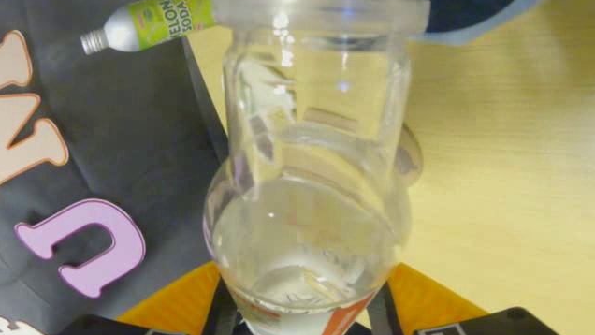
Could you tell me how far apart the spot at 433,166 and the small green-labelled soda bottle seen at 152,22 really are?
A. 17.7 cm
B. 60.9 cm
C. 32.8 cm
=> C. 32.8 cm
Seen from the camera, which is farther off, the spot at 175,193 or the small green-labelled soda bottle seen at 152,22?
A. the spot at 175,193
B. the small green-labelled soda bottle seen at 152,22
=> A. the spot at 175,193
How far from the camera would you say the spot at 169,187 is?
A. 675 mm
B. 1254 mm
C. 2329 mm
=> A. 675 mm
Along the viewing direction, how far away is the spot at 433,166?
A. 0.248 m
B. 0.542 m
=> A. 0.248 m
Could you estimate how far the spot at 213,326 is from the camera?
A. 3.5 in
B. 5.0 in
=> A. 3.5 in
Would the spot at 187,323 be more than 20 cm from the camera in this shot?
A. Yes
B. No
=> B. No
